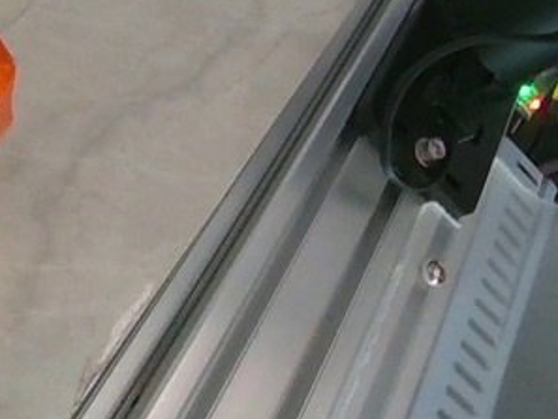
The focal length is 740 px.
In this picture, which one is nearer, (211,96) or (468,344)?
(211,96)

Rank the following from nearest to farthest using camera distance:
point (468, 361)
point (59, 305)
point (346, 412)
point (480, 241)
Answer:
point (59, 305)
point (346, 412)
point (468, 361)
point (480, 241)

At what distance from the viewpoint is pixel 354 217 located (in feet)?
0.976

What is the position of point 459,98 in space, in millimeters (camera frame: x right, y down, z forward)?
(80, -50, 332)

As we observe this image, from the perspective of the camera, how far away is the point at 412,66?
1.060ft

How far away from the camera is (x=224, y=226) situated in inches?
10.19

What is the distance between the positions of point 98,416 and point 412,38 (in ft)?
0.705

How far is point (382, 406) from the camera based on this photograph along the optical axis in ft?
0.913

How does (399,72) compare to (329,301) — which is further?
(399,72)

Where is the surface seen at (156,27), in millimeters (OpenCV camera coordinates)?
(-44, -66, 262)

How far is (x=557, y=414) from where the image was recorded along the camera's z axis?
33.6 cm

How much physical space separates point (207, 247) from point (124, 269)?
1.28 inches

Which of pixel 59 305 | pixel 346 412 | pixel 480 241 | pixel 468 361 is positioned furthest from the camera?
pixel 480 241

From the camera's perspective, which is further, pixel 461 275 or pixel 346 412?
pixel 461 275

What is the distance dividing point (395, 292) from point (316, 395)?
0.187 feet

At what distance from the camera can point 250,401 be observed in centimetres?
24.7

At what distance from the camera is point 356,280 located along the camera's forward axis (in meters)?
0.289

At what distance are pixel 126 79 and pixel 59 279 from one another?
0.242ft

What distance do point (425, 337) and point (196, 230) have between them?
10.9 centimetres

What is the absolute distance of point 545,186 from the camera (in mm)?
384

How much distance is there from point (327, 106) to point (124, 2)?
0.095 metres

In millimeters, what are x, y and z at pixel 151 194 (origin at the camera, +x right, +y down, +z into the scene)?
(-42, -5, 244)

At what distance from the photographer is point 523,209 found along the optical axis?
0.363m
